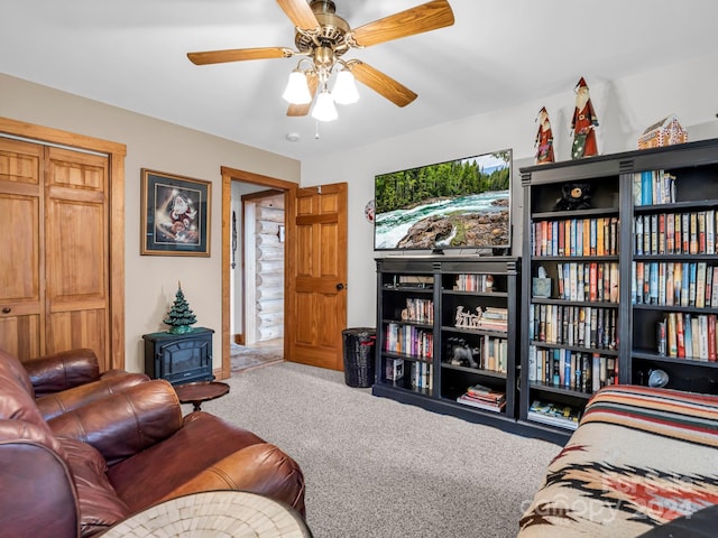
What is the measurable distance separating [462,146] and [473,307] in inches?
58.8

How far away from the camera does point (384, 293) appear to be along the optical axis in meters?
3.50

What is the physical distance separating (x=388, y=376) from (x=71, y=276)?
2.83 metres

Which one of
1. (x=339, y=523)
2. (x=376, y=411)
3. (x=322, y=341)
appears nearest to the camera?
(x=339, y=523)

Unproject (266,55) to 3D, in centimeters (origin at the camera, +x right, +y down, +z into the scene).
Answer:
(-47, -108, 186)

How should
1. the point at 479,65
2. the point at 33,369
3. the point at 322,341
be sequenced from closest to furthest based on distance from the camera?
the point at 33,369, the point at 479,65, the point at 322,341

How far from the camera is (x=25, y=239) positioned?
9.01 ft

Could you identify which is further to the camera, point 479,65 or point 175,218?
point 175,218

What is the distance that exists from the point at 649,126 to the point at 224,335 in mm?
4123

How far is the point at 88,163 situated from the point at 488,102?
11.0ft

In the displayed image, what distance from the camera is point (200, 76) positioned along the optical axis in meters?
2.65

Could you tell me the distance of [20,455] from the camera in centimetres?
70

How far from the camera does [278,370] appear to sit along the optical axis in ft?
14.1

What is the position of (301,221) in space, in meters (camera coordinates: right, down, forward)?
(-0.73, -0.60, 4.63)

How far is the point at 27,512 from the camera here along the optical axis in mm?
694

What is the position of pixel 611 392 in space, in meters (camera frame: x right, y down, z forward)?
(1.11, 0.54, 1.62)

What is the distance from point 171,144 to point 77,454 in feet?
10.0

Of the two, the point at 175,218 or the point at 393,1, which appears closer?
the point at 393,1

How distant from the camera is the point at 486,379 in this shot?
3197mm

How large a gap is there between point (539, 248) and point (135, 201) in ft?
11.2

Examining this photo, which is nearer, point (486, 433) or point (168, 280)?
point (486, 433)

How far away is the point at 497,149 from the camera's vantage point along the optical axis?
3.21m

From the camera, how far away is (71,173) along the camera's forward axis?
117 inches
